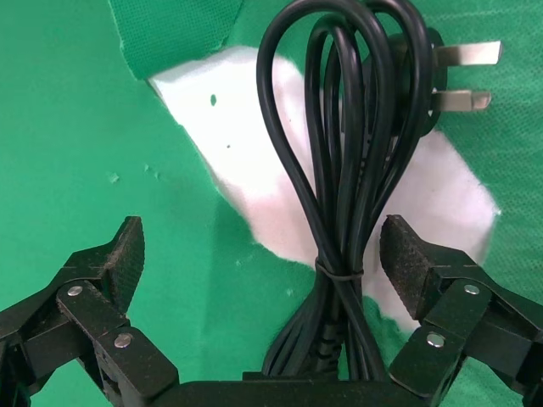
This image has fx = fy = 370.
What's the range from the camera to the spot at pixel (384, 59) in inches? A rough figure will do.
~5 inches
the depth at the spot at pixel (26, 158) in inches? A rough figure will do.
~9 inches
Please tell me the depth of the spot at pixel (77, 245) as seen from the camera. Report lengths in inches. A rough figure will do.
~9 inches
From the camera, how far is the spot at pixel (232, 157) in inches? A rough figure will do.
~7 inches
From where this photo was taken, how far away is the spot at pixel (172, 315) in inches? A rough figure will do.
~9 inches
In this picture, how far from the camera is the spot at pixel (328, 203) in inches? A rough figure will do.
~6 inches
